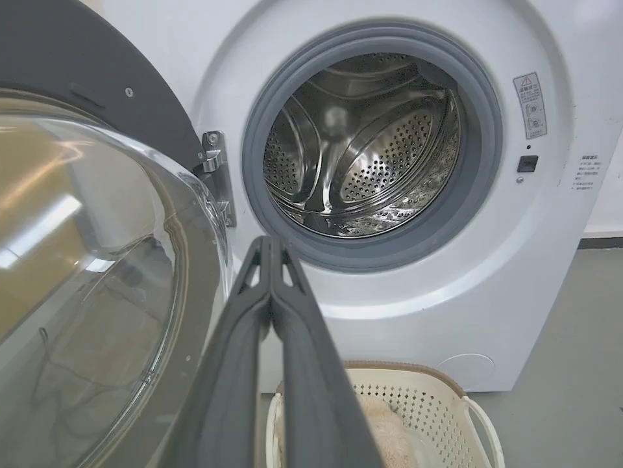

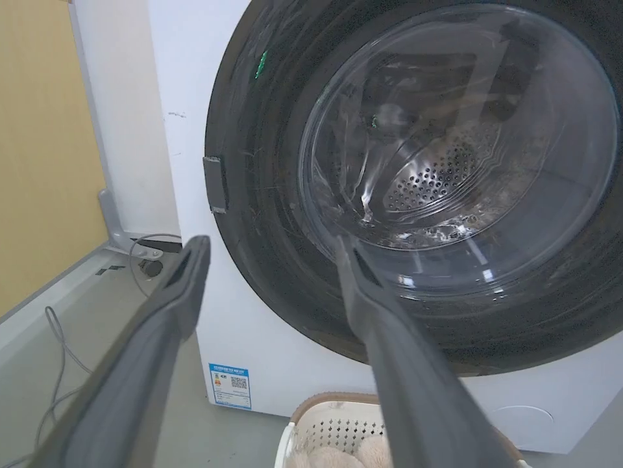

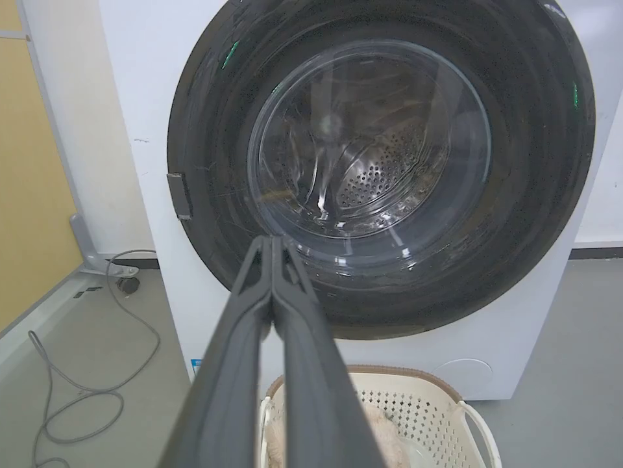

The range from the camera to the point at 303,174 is 463mm.
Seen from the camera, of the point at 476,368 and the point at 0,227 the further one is the point at 0,227.
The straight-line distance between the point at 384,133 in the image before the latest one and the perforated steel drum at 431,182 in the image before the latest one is 86mm.
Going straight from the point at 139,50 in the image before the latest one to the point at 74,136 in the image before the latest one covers 294mm.
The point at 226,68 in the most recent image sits 336mm from the camera.
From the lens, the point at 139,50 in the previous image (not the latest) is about 778mm away.
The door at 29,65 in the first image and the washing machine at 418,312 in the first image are 552mm apart.
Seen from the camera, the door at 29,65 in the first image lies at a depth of 179mm.
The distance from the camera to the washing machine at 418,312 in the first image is 534mm.
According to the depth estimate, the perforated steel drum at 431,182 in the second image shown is 396mm from the camera.
